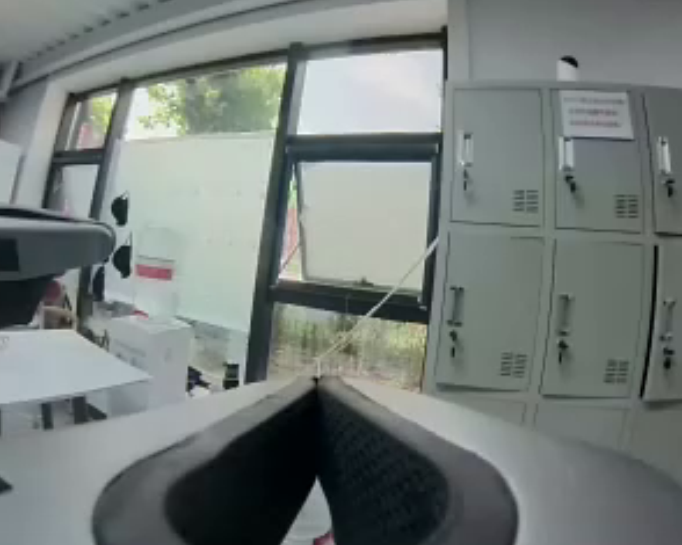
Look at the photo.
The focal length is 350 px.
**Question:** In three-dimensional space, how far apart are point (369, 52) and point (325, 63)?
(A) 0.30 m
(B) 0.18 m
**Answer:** A

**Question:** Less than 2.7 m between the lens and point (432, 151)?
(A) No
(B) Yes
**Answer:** B

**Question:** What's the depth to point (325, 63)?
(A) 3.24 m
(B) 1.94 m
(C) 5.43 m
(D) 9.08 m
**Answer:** B

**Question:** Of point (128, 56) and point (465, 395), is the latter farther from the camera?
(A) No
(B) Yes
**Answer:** A

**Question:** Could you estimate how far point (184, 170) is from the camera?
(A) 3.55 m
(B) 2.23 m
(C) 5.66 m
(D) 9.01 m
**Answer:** B

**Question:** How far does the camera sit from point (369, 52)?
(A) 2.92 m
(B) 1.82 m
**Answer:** B

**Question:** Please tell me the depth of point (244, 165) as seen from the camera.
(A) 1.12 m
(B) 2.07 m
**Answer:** B

